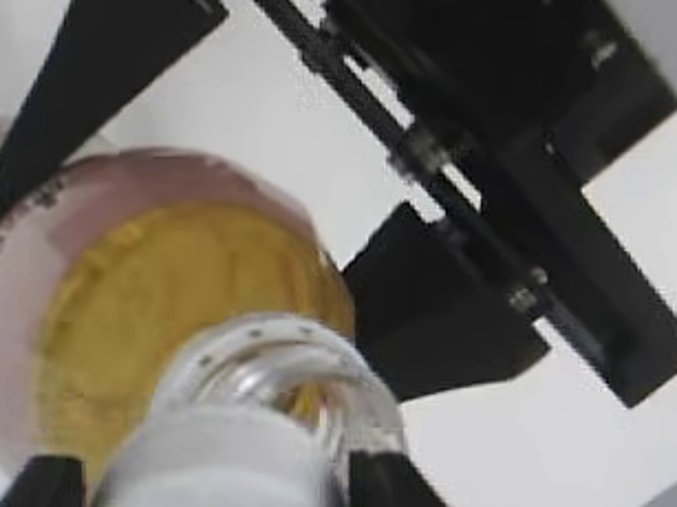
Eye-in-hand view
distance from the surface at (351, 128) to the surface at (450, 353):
19.9 centimeters
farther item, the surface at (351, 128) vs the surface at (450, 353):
The surface at (351, 128)
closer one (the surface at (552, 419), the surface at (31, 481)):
The surface at (31, 481)
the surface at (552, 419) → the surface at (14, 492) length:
44.2 centimeters
